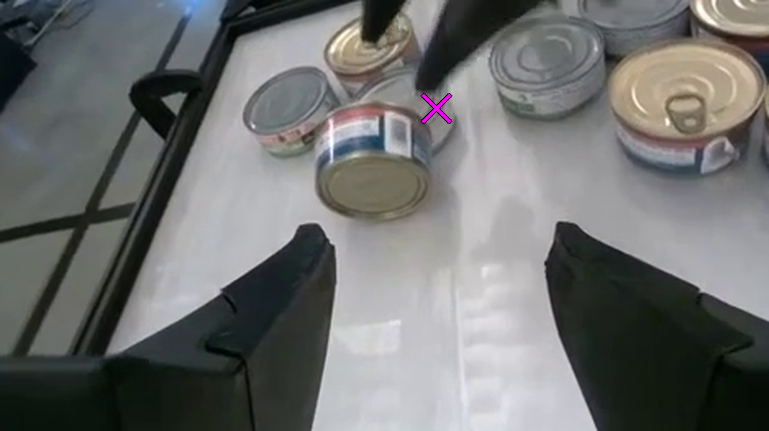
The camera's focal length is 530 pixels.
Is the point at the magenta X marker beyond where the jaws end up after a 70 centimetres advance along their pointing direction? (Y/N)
N
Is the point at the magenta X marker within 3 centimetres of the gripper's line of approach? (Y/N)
N
